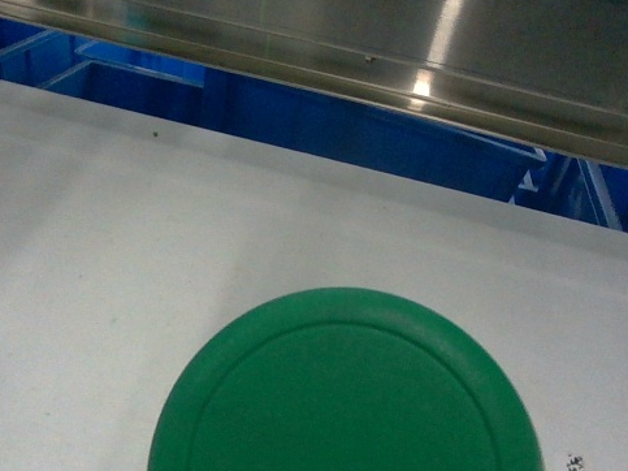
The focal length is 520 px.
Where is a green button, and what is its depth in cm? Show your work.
Position in the image: (349, 456)
Endpoints: (151, 446), (538, 446)
Span in pixels = 538 - 151 = 387 px
Real span ≈ 5.0 cm
Depth = focal length × real span / span in pixels = 520 × 5.0 / 387 = 6.7 cm
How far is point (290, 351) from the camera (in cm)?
6.7
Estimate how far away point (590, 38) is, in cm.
31.5
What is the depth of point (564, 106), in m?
0.354
